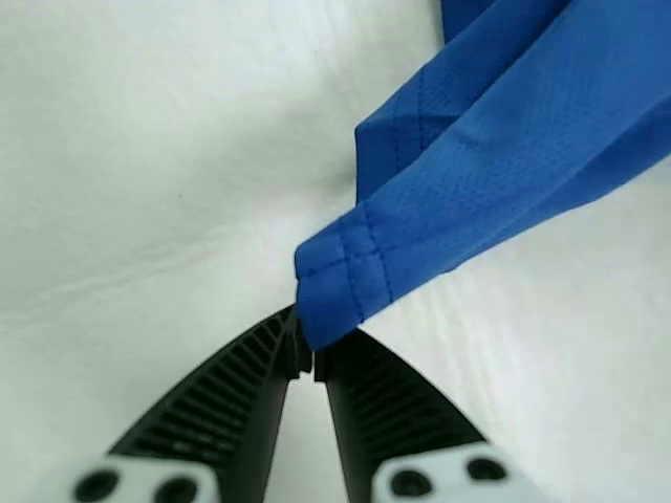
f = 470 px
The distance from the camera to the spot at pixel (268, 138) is 18 centimeters.
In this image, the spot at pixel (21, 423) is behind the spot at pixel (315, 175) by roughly 6 centimeters.
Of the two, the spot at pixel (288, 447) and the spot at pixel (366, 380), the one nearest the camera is the spot at pixel (366, 380).
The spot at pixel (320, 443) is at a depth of 21 centimeters.
